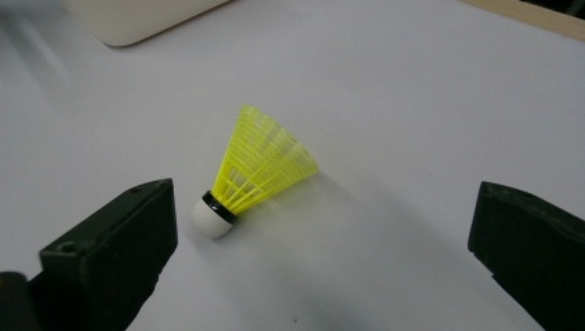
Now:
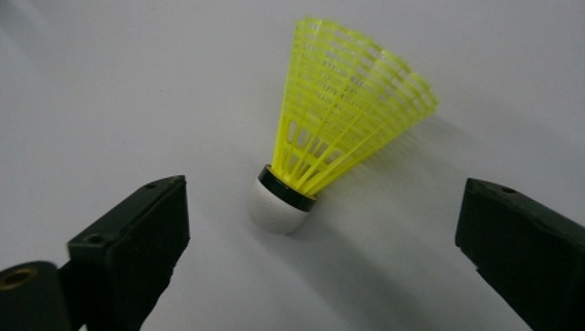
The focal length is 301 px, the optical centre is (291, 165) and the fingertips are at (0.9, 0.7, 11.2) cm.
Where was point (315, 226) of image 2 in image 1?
[236, 238]
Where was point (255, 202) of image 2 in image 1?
[197, 213]
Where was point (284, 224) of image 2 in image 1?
[215, 230]
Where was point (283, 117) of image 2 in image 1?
[225, 159]
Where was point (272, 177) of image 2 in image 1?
[211, 196]
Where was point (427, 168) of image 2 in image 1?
[318, 209]
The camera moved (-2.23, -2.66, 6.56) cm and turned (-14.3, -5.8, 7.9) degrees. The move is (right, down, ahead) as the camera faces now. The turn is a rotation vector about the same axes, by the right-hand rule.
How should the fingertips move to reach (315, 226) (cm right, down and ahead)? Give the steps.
Match in image 1: (236, 238)
Lens distortion: small
With the camera's turn undone = (236, 238) rotated by (14.3, 5.8, -7.9) degrees = (273, 166)
Shift in y = 166 - 226 = -60 px
Pixels from centre = 166 - 165 = 1 px
Depth = (focal length * move down - pixels from centre * move ahead) / shift = (301 * (-2.66) - 1 * 6.56) / (-60) = (-800.66 - 6.56) / (-60) = -807.22 / (-60) = 13.5 cm
Right of the camera = (x - centre x) * depth / focal length = (315 - 291) * 13.5 / 301 = 1.1 cm
Down from the camera = (y - centre y) * depth / focal length = (226 - 165) * 13.5 / 301 = 2.7 cm
Offset = (right, down, depth) - fingertips = (1.1, 2.7, 13.5) - (0.9, 0.7, 11.2) = (0.2, 2.0, 2.3) cm
Between the fingers? no
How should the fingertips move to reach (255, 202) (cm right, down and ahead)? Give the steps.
Match in image 1: (197, 213)
Lens distortion: small
With the camera's turn undone = (197, 213) rotated by (14.3, 5.8, -7.9) degrees = (233, 147)
Shift in y = 147 - 202 = -55 px
Pixels from centre = 147 - 165 = -18 px
Depth = (focal length * move down - pixels from centre * move ahead) / shift = (301 * (-2.66) - (-18) * 6.56) / (-55) = (-800.66 - (-118.08)) / (-55) = -682.58 / (-55) = 12.4 cm
Right of the camera = (x - centre x) * depth / focal length = (255 - 291) * 12.4 / 301 = -1.5 cm
Down from the camera = (y - centre y) * depth / focal length = (202 - 165) * 12.4 / 301 = 1.5 cm
Offset = (right, down, depth) - fingertips = (-1.5, 1.5, 12.4) - (0.9, 0.7, 11.2) = (-2.4, 0.8, 1.2) cm
Between the fingers? maybe
